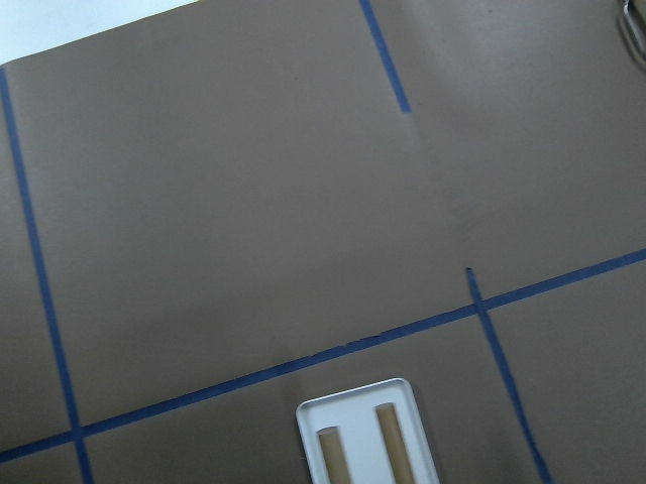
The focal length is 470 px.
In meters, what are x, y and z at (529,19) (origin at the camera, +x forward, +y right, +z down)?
(0.490, 0.216, -0.236)

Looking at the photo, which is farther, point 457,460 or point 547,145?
point 547,145

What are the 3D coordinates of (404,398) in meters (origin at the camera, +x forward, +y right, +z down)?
(0.432, 0.074, 0.142)

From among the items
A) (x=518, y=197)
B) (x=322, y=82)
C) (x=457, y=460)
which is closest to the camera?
(x=457, y=460)

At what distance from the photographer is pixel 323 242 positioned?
46.3 cm

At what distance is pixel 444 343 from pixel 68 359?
14.32 inches

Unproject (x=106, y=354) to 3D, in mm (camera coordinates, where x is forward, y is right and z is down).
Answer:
(456, -211, 107)

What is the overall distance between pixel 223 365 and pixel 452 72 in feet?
1.229

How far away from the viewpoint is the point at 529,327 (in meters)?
0.438

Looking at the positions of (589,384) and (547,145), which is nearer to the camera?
(589,384)

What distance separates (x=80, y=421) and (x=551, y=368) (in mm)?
445

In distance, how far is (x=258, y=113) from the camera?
49.0 cm

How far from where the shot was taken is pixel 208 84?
49.9 cm

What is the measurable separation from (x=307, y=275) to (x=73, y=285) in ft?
0.773

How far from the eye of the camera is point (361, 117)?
19.01 inches

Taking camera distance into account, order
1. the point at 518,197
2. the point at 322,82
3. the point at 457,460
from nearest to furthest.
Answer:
the point at 457,460 < the point at 518,197 < the point at 322,82

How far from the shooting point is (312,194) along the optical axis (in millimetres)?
472

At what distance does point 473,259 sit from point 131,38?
43.3 centimetres

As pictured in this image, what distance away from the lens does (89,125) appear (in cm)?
49.9

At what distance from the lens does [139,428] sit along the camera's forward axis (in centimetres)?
44.3

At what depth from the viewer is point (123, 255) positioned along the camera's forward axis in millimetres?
472

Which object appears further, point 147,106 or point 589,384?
point 147,106

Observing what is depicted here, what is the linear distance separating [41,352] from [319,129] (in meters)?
0.354
